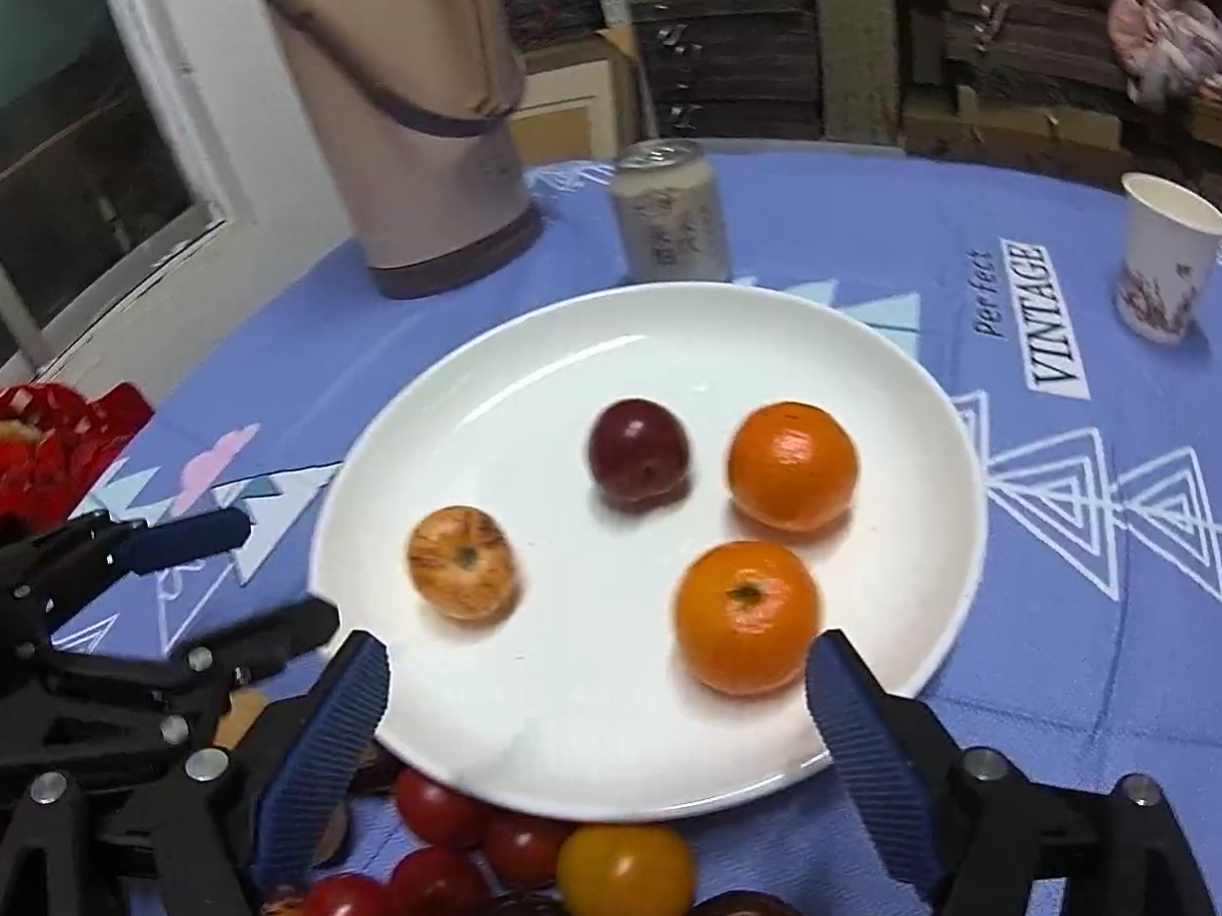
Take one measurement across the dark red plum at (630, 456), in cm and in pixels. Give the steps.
Actual span ≈ 3.8 cm
Endpoints: (588, 456), (689, 456)
Apparent span = 689 - 588 = 101 px
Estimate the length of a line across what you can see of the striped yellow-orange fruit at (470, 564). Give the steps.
Actual span ≈ 3.8 cm
Endpoints: (415, 588), (509, 548)
Apparent span = sqrt((509 - 415)^2 + (588 - 548)^2) = 102 px
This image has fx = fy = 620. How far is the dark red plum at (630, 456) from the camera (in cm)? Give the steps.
Depth = focal length * actual span / apparent span = 620 * 3.8 / 101 = 23.3 cm
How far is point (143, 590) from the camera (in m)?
0.297
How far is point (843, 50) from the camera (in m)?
0.939
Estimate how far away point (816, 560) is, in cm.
20.8
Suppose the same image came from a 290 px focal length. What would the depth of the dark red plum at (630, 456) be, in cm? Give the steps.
Depth = focal length * actual span / apparent span = 290 * 3.8 / 101 = 10.9 cm
